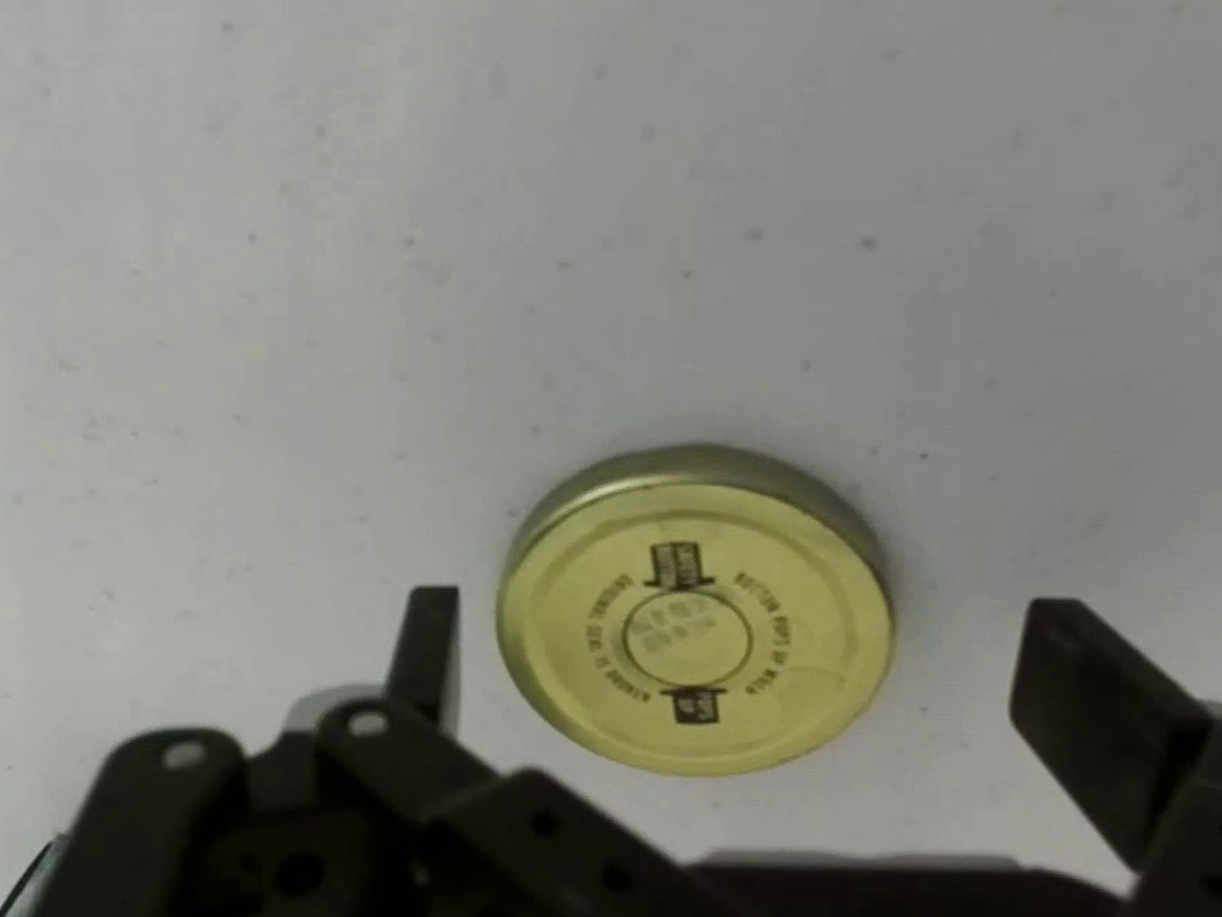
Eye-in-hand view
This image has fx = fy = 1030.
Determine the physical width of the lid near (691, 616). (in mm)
65 millimetres
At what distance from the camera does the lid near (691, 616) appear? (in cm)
It's roughly 17.2 centimetres from the lens.
